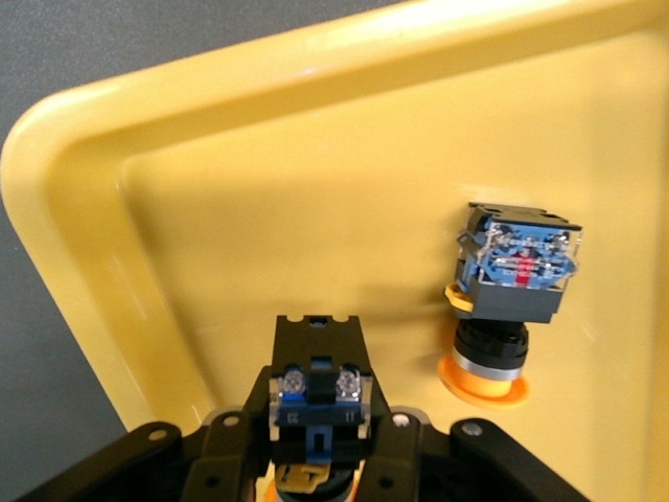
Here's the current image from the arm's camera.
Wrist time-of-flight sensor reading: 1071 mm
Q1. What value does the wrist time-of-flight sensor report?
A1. The wrist time-of-flight sensor reports 1071 mm.

Q2. What's the camera depth reading for the tray floor at (261, 209) (millimeters)?
A2. 167 millimetres

Q3. What's the range from the camera to the point at (534, 91) (millimeters)?
A3. 152 millimetres

Q4. Could you estimate how far the point at (576, 90) is from the camera (millimeters)?
A4. 152 millimetres

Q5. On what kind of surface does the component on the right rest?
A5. It rests on the smooth floor of a yellow tray.

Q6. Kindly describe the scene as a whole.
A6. A black gripper at the bottom of the view is positioned around an electrical switch component with screw terminals. A second, similar component with a blue contact block and an orange ring lies to the right. Both are seen against a yellow tray with raised edges, which rests on a dark grey surface.

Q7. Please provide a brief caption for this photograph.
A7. Robot gripper handling push-button switch components

